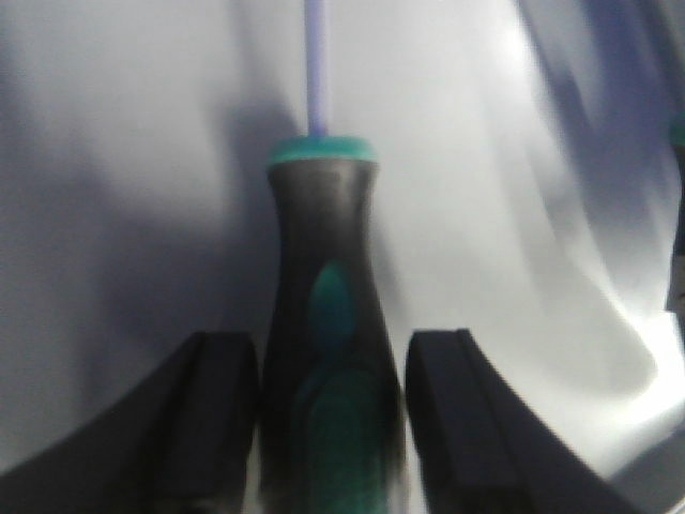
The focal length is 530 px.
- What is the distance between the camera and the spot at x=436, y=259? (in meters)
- about 0.163 metres
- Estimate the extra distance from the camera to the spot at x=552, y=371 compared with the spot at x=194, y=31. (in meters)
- about 0.043 metres
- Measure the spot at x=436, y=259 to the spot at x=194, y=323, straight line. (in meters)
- about 0.075 metres
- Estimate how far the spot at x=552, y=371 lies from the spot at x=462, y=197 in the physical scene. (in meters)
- about 0.072 metres
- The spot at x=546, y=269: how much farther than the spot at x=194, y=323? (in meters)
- about 0.026 metres
